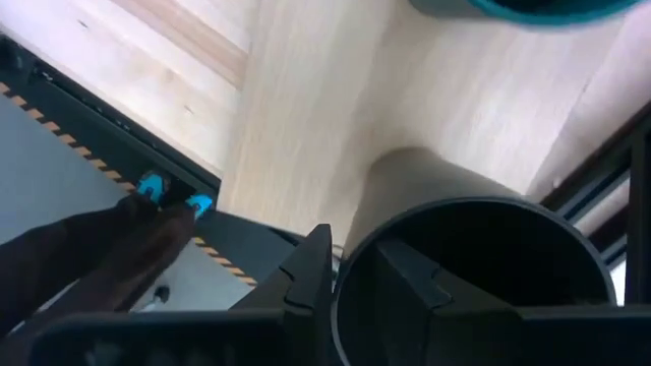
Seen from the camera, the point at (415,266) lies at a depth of 3.0 inches.
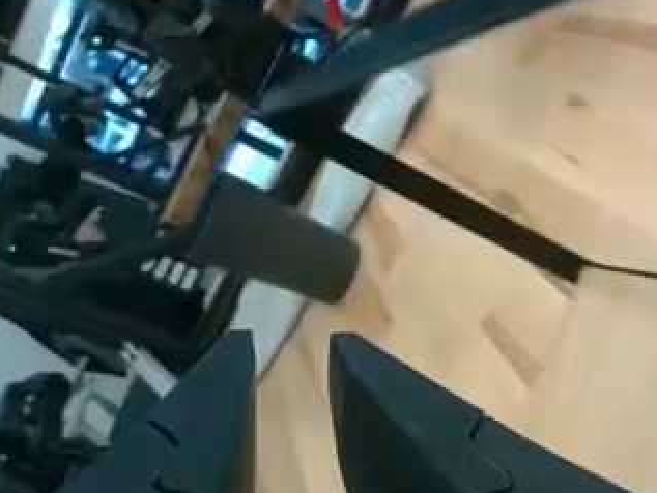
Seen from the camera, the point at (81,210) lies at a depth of 84.7 inches.
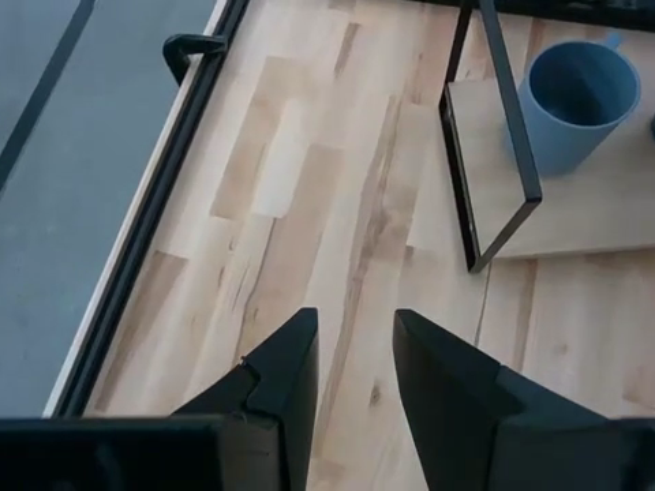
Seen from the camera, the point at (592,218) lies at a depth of 16.2 inches.
